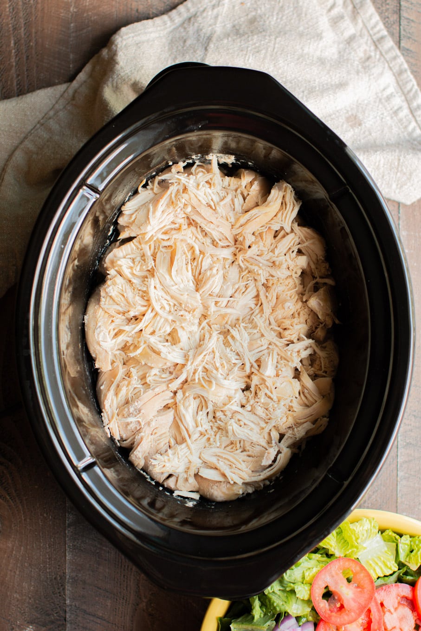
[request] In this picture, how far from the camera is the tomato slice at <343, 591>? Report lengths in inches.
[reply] 20.7 inches.
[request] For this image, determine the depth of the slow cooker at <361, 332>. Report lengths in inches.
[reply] 18.4 inches.
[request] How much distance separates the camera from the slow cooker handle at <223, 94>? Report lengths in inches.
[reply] 17.1 inches.
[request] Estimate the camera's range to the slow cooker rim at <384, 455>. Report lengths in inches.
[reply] 16.9 inches.
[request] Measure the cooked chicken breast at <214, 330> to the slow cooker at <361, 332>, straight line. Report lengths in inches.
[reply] 4.2 inches.
